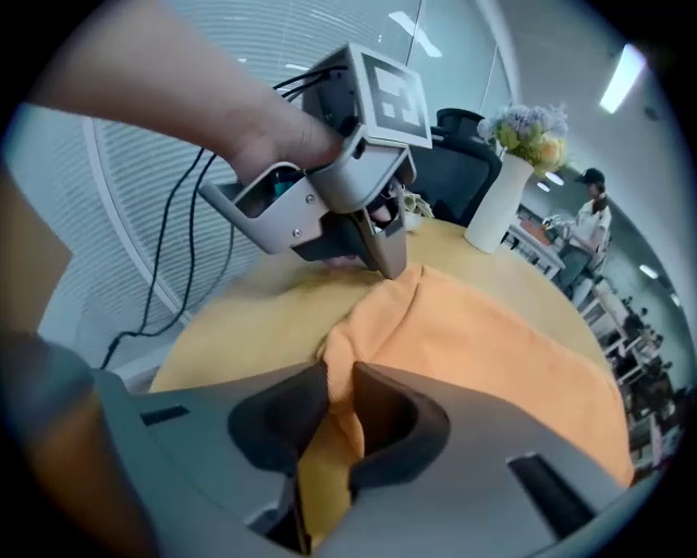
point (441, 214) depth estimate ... 25.3 inches.
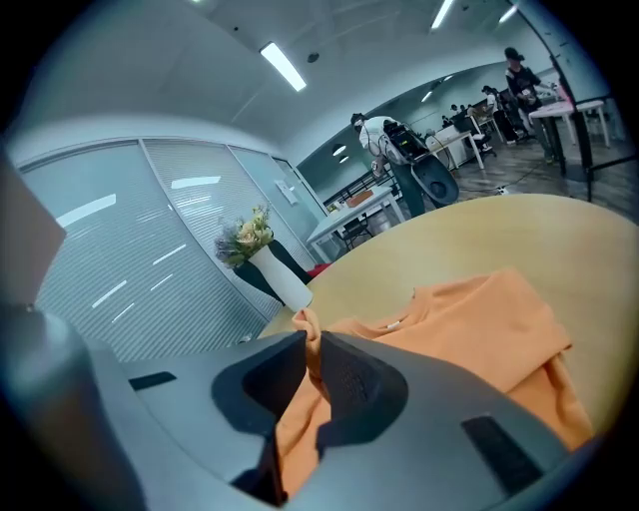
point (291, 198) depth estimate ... 91.1 inches.
